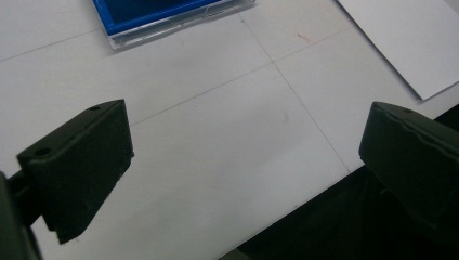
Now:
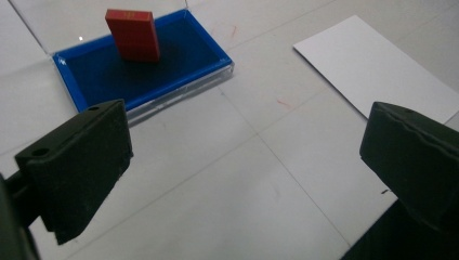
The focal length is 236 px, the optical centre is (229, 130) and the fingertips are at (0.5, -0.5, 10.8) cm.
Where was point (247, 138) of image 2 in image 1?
[262, 64]
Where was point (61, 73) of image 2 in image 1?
out of view
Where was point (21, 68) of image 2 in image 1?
out of view
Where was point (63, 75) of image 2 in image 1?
out of view
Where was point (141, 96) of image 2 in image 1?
[160, 10]
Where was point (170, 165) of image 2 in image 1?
[185, 80]
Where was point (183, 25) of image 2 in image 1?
out of view
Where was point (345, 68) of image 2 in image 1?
[374, 10]
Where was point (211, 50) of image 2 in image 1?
out of view
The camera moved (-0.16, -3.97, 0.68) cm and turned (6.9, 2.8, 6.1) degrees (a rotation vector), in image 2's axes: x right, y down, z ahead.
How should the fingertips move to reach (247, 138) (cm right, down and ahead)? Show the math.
Match in image 1: (262, 64)
Lens distortion: small
Corrected for the turn = (262, 64) rotated by (-6.9, -2.8, -6.1) degrees = (244, 92)
Shift in y = 92 - 138 = -46 px
Pixels from centre = 92 - 130 = -38 px
Depth = (focal length · move down - pixels from centre · move ahead) / shift = (236 · (-3.97) - (-38) · 0.68) / (-46) = (-936.92 - (-25.84)) / (-46) = -911.08 / (-46) = 19.8 cm
Right of the camera = (x - centre x) · depth / focal length = (247 - 229) · 19.8 / 236 = 1.5 cm
Down from the camera = (y - centre y) · depth / focal length = (138 - 130) · 19.8 / 236 = 0.7 cm
From the fingertips = (right, down, depth) - fingertips = (1.5, 0.7, 19.8) - (0.5, -0.5, 10.8) = (1.0, 1.2, 9.0) cm
Between the fingers? no
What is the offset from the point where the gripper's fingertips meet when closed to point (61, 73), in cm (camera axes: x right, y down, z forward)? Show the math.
Match in image 1: out of view, so can't triangulate
Depth by eye ≈ 19.2 cm
Right of the camera ≈ -13.9 cm
Down from the camera ≈ -4.7 cm
From the fingertips = (right, down, depth) - fingertips = (-13.9, -4.7, 19.2) - (0.5, -0.5, 10.8) = (-14.4, -4.2, 8.4) cm
Between the fingers? no
